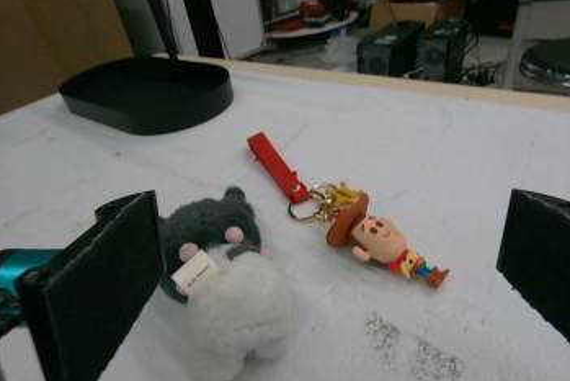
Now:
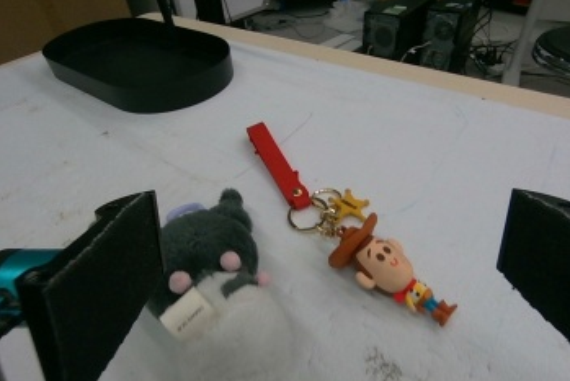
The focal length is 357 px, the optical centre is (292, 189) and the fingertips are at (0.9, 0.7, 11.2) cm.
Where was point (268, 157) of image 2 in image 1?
[268, 161]
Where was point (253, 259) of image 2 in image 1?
[257, 239]
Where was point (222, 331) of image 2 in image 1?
[228, 285]
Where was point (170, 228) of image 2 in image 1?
[179, 212]
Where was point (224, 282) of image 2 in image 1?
[229, 248]
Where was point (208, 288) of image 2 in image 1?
[214, 254]
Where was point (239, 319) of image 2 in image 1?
[243, 275]
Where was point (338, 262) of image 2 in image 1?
[336, 240]
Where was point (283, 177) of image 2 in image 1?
[282, 176]
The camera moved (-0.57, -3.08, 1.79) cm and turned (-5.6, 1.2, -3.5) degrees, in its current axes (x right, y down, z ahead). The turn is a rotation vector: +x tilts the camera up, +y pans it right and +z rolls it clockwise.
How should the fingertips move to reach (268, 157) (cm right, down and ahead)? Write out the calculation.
Same point in image 1: (268, 161)
Lens distortion: small
Without the rotation = (268, 161) rotated by (5.6, -1.2, 3.5) degrees = (263, 124)
Parallax in y = 124 - 157 = -33 px
Pixels from centre = 124 - 189 = -65 px
Depth = (focal length * move down - pixels from centre * move ahead) / parallax = (357 * (-3.08) - (-65) * 1.79) / (-33) = (-1099.56 - (-116.35)) / (-33) = -983.21 / (-33) = 29.8 cm
Right of the camera = (x - centre x) * depth / focal length = (268 - 292) * 29.8 / 357 = -2.0 cm
Down from the camera = (y - centre y) * depth / focal length = (157 - 189) * 29.8 / 357 = -2.7 cm
Offset = (right, down, depth) - fingertips = (-2.0, -2.7, 29.8) - (0.9, 0.7, 11.2) = (-2.9, -3.4, 18.6) cm
Between the fingers? no
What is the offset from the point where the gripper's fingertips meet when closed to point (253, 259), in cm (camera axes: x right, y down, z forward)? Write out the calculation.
Same point in image 1: (257, 239)
Lens distortion: small
Without the rotation = (257, 239) rotated by (5.6, -1.2, 3.5) degrees = (248, 201)
Parallax in y = 201 - 259 = -58 px
Pixels from centre = 201 - 189 = 12 px
Depth = (focal length * move down - pixels from centre * move ahead) / parallax = (357 * (-3.08) - 12 * 1.79) / (-58) = (-1099.56 - 21.48) / (-58) = -1121.04 / (-58) = 19.3 cm
Right of the camera = (x - centre x) * depth / focal length = (253 - 292) * 19.3 / 357 = -2.1 cm
Down from the camera = (y - centre y) * depth / focal length = (259 - 189) * 19.3 / 357 = 3.8 cm
Offset = (right, down, depth) - fingertips = (-2.1, 3.8, 19.3) - (0.9, 0.7, 11.2) = (-3.0, 3.1, 8.1) cm
Between the fingers? no
